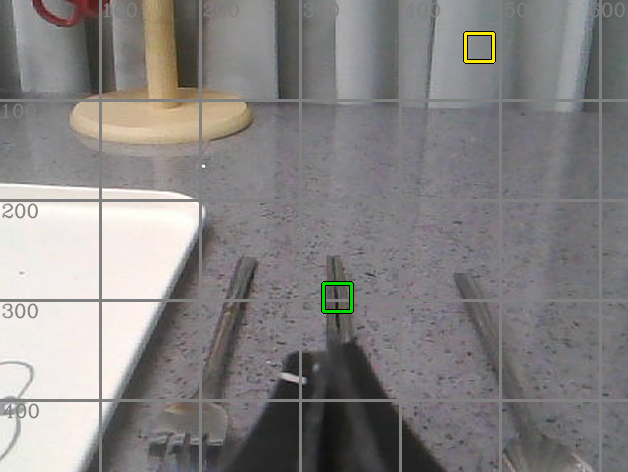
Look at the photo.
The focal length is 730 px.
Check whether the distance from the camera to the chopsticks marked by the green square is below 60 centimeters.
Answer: Yes.
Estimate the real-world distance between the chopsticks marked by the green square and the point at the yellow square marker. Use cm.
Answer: 40.5 centimeters.
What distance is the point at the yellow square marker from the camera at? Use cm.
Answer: 66.7 centimeters.
